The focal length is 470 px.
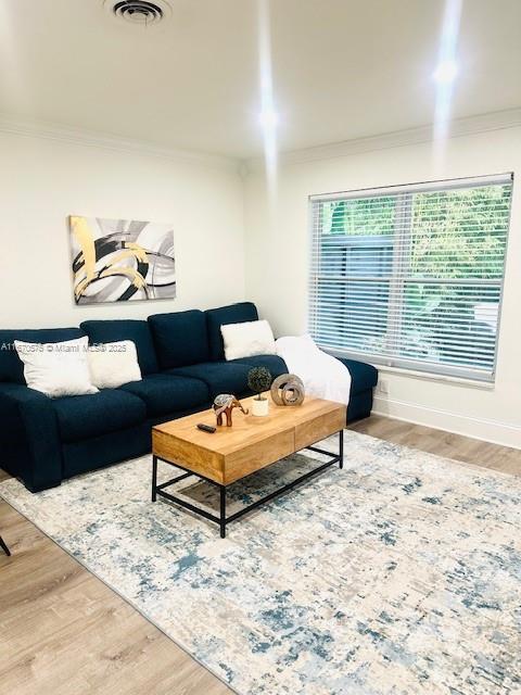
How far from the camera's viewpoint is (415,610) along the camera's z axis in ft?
6.48

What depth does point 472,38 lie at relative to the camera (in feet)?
7.50

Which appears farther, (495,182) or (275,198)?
(275,198)

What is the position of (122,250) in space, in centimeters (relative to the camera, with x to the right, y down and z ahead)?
(-125, -88, 429)

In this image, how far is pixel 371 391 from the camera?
4.47 meters

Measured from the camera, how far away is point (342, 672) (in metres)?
1.68

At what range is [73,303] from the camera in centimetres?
407

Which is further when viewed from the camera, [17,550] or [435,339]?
[435,339]

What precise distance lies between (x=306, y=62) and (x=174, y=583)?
108 inches

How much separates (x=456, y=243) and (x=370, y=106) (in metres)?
1.31

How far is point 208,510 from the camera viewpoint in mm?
2734

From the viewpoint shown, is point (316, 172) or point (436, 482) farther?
point (316, 172)

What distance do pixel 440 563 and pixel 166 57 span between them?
115 inches

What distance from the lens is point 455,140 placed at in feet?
12.4

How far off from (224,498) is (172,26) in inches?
89.7

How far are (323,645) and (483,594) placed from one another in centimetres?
79

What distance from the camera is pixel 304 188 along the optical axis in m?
4.82

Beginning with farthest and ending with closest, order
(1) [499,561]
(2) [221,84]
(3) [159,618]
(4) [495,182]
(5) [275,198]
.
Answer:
(5) [275,198] → (4) [495,182] → (2) [221,84] → (1) [499,561] → (3) [159,618]

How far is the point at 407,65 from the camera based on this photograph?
8.57ft

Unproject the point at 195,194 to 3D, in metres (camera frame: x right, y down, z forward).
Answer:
(-0.66, -1.57, 4.88)

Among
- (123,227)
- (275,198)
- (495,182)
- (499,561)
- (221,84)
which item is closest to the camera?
(499,561)

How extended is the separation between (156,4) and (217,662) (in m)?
2.61

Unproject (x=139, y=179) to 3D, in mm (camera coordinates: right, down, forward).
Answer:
(-1120, -1553, 4387)
